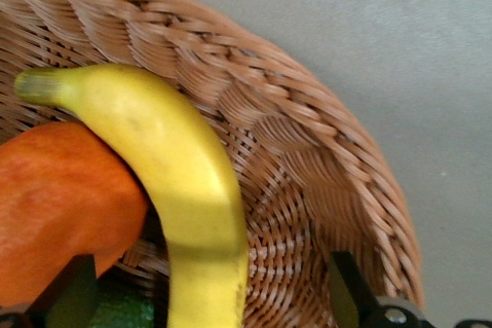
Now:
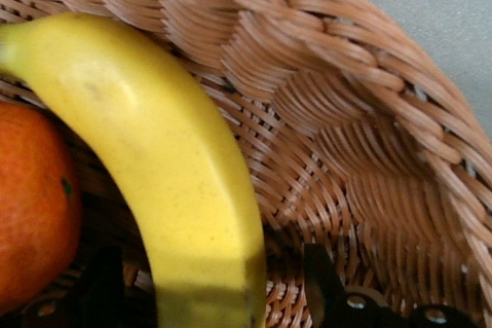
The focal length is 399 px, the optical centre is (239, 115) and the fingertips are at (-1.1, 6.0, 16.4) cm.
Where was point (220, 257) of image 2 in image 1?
[219, 239]
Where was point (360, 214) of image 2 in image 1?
[313, 213]
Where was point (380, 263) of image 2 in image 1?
[326, 247]
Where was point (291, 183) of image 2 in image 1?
[263, 189]
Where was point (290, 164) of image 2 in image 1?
[263, 174]
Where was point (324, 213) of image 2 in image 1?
[286, 212]
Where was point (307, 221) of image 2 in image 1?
[274, 218]
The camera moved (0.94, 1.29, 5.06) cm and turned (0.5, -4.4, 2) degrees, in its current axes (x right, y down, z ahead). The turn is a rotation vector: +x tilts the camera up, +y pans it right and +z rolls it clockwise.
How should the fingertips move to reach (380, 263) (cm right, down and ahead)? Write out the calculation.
Match in image 1: (326, 247)
Lens distortion: small, but the shift is too small to rely on once the turn is undone
Estimated depth: about 14.5 cm
Right of the camera = (x - centre x) * depth / focal length = (380 - 239) * 14.5 / 399 = 5.1 cm
Down from the camera = (y - centre y) * depth / focal length = (263 - 115) * 14.5 / 399 = 5.4 cm
From the fingertips = (right, down, depth) - fingertips = (5.1, 5.4, 14.5) - (-1.1, 6.0, 16.4) = (6.2, -0.6, -1.9) cm
Would the fingertips close on that exact spot? no
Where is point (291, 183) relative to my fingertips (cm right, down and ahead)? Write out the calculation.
Match in image 1: (263, 189)
Lens distortion: small
Without the rotation = (263, 189) rotated by (-0.5, 4.4, -2) degrees = (297, 192)
Disparity in y = 192 - 183 = 9 px, too small to triangulate
Estimated depth: about 15.2 cm
Right of the camera = (x - centre x) * depth / focal length = (291 - 239) * 15.2 / 399 = 2.0 cm
Down from the camera = (y - centre y) * depth / focal length = (183 - 115) * 15.2 / 399 = 2.6 cm
From the fingertips = (right, down, depth) - fingertips = (2.0, 2.6, 15.2) - (-1.1, 6.0, 16.4) = (3.1, -3.4, -1.2) cm
Would the fingertips close on that exact spot? no
